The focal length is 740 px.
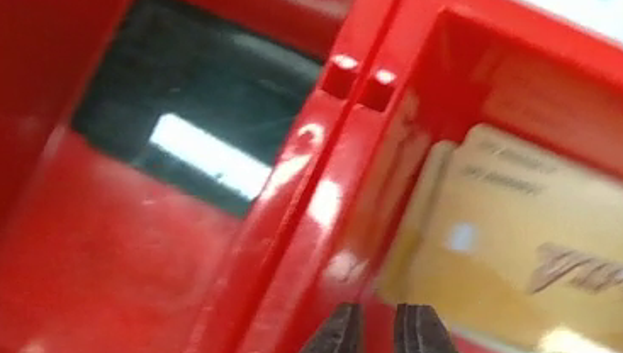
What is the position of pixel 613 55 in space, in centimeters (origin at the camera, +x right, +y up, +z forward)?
(6.8, 2.7, 16.0)

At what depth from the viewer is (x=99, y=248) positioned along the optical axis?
255 millimetres

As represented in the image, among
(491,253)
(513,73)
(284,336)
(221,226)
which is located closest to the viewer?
(284,336)

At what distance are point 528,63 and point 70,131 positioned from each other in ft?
0.533

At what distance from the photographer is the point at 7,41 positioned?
0.229m

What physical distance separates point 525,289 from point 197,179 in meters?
0.113

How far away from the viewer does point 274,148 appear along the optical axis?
24.9 cm

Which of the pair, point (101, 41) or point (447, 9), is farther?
point (101, 41)

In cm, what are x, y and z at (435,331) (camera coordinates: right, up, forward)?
(2.1, -2.6, 12.0)

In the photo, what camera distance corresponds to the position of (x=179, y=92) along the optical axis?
0.259m

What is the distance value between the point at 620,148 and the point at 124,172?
0.526ft

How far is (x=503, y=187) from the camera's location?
0.226 m

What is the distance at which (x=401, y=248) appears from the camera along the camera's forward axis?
232 mm

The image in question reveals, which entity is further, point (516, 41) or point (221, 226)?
point (221, 226)

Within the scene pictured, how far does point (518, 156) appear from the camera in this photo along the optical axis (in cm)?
22.8

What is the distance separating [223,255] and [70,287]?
0.171ft

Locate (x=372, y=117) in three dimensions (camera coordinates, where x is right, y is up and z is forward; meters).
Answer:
(0.014, 0.013, 0.166)

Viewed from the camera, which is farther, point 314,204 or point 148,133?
point 148,133

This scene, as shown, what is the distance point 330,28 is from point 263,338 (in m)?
0.097

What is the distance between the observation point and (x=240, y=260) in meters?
0.167

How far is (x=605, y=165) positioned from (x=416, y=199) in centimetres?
6.0

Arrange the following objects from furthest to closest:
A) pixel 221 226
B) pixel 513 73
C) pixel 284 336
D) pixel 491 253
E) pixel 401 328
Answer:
pixel 221 226
pixel 491 253
pixel 513 73
pixel 284 336
pixel 401 328

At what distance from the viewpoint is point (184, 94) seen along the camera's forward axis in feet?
0.847
